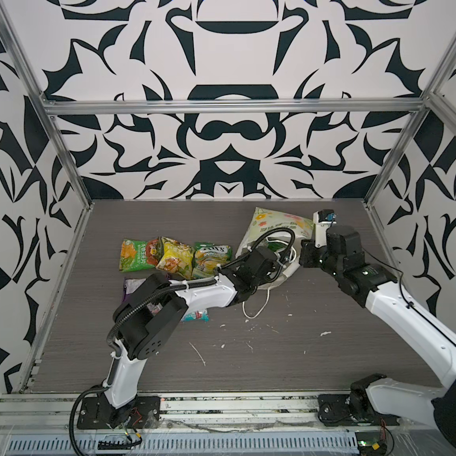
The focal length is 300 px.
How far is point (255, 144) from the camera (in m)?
1.086
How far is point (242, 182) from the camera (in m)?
1.214
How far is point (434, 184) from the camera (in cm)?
92.0
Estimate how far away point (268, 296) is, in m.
0.888
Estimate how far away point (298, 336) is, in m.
0.879
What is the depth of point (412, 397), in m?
0.534
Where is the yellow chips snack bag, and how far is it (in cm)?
(176, 257), 97.8 cm
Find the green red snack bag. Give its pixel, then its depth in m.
(136, 255), 1.024 m
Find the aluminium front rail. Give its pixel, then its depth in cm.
(411, 413), 53.6 cm
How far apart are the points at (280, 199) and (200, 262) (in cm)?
48.7
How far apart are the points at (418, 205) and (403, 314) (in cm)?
64.4
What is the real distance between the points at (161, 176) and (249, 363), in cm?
75.2
